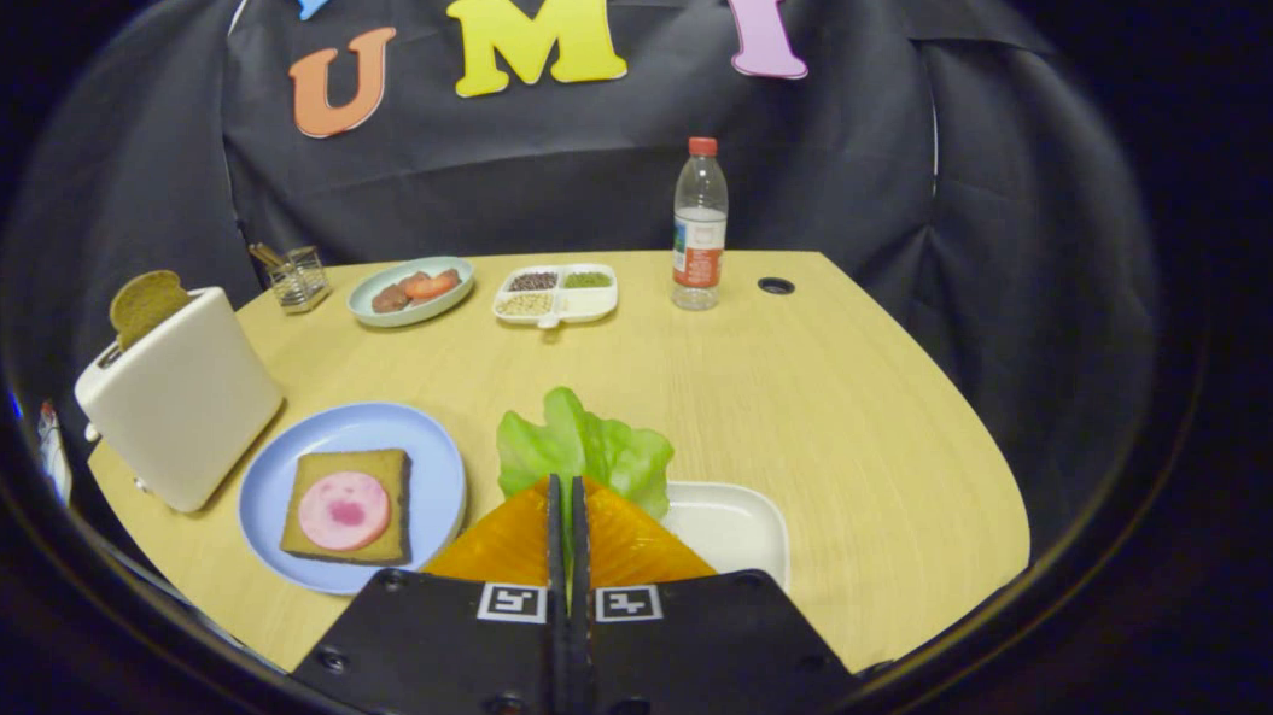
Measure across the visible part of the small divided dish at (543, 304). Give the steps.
True span ≈ 17.1 cm
Edge pixels: (493, 298), (616, 294)
Apparent span = √((616 - 493)² + (298 - 294)²) = 123 px
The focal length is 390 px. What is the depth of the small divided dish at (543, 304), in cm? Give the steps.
Distance = focal length · true span / apparent span = 390 · 17.1 / 123 = 54.2 cm
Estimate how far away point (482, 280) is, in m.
0.636
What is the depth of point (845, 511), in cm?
19.3
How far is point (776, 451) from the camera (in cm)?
26.4
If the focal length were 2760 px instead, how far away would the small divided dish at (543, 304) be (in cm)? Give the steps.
Distance = focal length · true span / apparent span = 2760 · 17.1 / 123 = 383.7 cm
